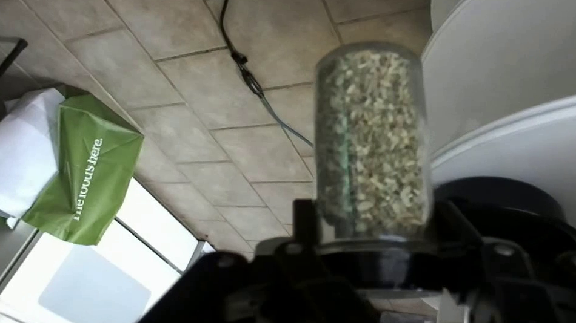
Taking depth into account, the green bag at (87,173) and the spice bottle at (374,143) are 1639 millimetres apart.
The spice bottle measures 38 millimetres across.
In this image, the depth of the spice bottle is roughly 140 millimetres.
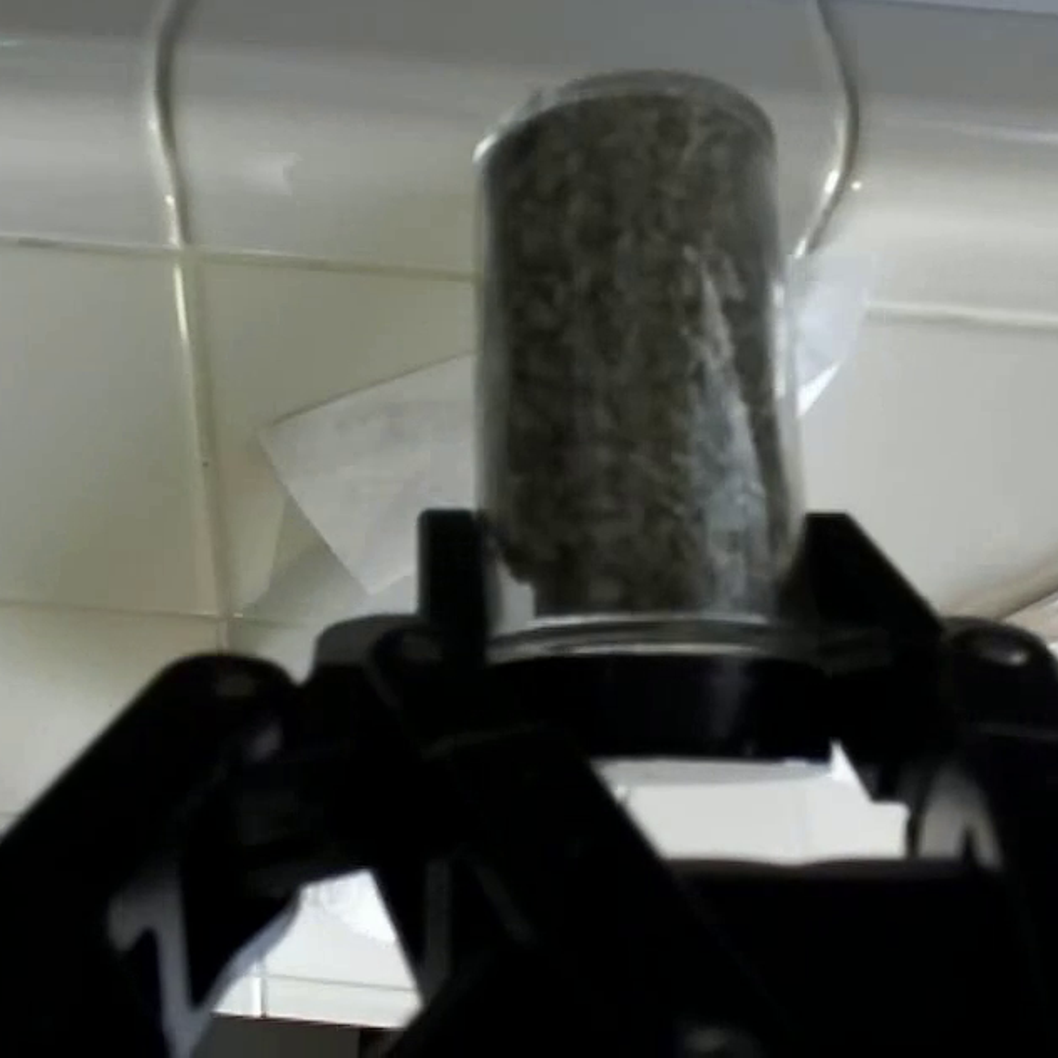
In this image, the depth of the spice bottle is roughly 139 millimetres.
